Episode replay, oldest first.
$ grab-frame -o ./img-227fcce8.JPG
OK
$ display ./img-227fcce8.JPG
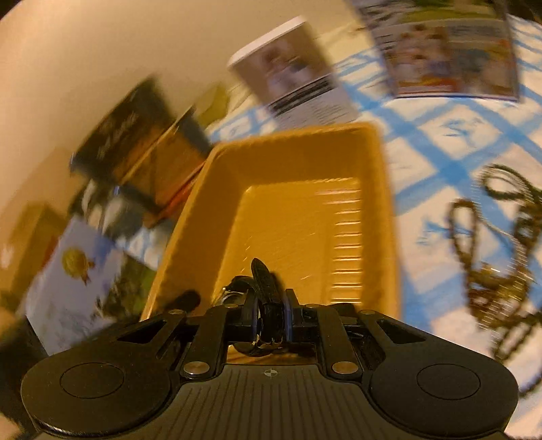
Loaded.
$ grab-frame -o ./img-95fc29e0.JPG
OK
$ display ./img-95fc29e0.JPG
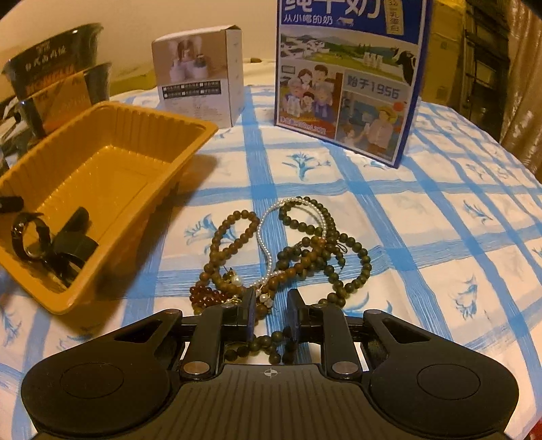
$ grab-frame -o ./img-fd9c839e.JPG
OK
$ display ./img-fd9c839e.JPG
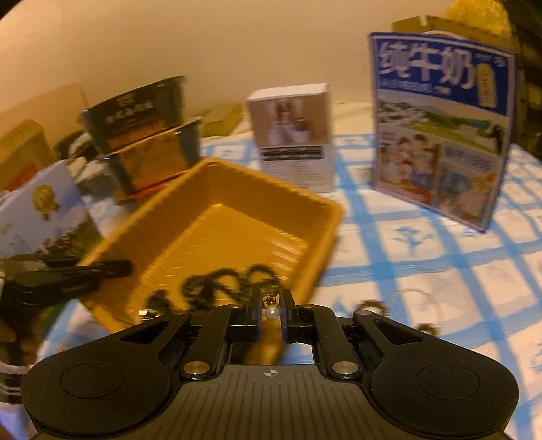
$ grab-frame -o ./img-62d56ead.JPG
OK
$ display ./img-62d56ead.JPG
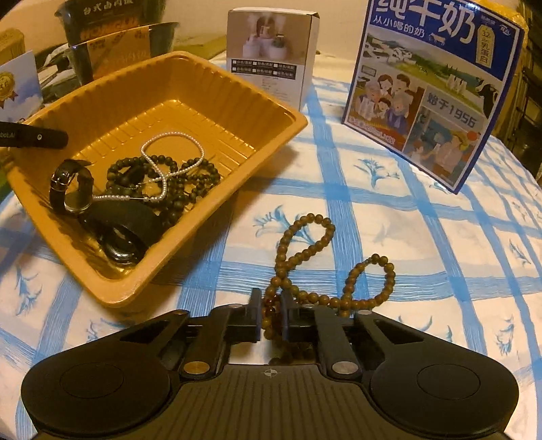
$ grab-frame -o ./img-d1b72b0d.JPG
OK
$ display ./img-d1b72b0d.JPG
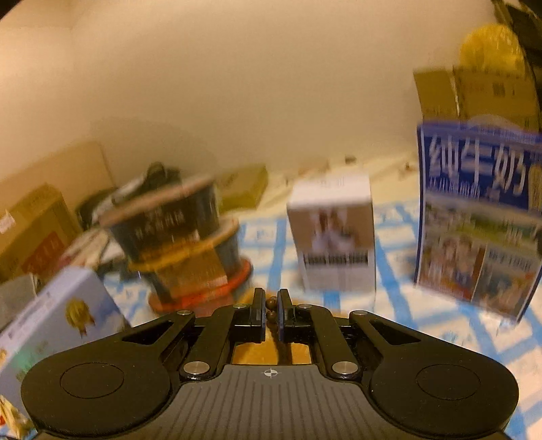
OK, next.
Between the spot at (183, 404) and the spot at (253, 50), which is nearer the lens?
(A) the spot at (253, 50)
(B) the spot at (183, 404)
B
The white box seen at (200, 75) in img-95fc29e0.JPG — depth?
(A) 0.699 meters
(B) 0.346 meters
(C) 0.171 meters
B
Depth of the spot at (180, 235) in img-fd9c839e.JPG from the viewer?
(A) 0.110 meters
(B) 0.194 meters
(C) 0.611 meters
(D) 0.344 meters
D
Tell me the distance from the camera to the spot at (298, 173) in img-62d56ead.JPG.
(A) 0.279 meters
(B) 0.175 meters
A
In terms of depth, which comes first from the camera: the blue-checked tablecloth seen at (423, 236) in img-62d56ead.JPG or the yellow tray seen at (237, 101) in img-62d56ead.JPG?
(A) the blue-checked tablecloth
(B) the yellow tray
A
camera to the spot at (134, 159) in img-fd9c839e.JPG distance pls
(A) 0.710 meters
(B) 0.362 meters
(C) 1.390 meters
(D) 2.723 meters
B
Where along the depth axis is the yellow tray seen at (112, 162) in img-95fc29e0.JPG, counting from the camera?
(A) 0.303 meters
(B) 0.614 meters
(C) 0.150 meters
A
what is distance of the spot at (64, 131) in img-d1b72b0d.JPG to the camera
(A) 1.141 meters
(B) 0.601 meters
A
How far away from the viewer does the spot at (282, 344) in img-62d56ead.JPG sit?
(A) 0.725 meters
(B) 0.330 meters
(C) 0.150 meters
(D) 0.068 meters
C
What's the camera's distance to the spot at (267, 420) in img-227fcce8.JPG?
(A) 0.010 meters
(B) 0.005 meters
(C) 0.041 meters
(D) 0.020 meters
C
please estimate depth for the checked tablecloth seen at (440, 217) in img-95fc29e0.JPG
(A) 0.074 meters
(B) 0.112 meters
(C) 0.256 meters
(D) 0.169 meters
C
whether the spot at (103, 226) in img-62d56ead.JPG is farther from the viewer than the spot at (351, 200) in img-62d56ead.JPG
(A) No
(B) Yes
A
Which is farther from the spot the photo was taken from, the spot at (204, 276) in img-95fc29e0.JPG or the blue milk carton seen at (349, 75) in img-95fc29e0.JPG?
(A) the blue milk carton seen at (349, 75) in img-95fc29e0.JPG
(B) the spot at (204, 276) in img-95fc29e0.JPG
A
